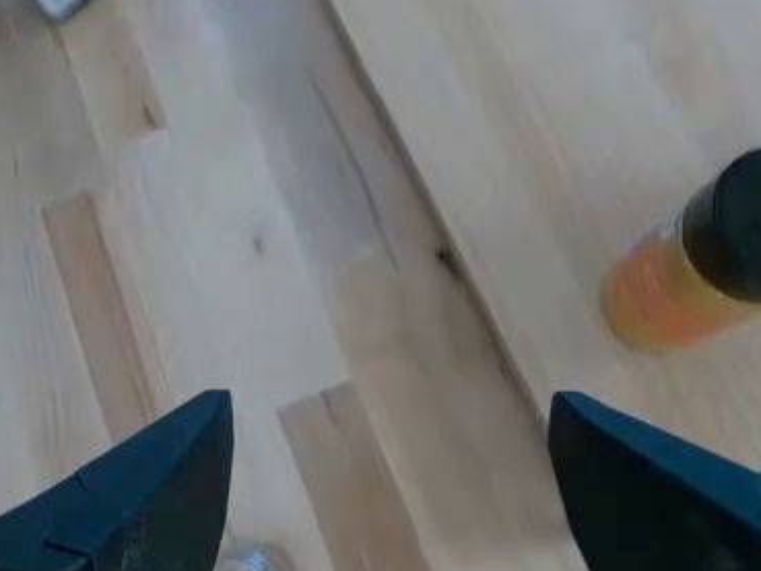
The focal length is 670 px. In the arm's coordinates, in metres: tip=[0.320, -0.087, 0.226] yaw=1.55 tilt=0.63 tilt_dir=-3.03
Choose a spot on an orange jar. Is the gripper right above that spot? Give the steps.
Orange jar: pixel (733, 240)
Spot straight below the gripper: (397, 463)
Gap right in the image ≈ 0.098 m
Gap up in the image ≈ 0.058 m
Image right, in the arm's axes = (cos(yaw), sin(yaw)) = (cos(1.55), sin(1.55)) = (0.021, 1.000)
Image up, in the arm's axes = (-sin(yaw), cos(yaw)) = (-1.000, 0.021)
Move = gap right × image right + gap up × image up = 0.098 × (0.021, 1.000) + 0.058 × (-1.000, 0.021) = (-0.056, 0.099) m
Target = tip + move = (0.320, -0.087) + (-0.056, 0.099) = (0.264, 0.012) m
Length of the move = √((-0.056)² + 0.099²) = 0.114 m
Lined up (within 0.02 m)? 0.114 ≥ 0.02, so no
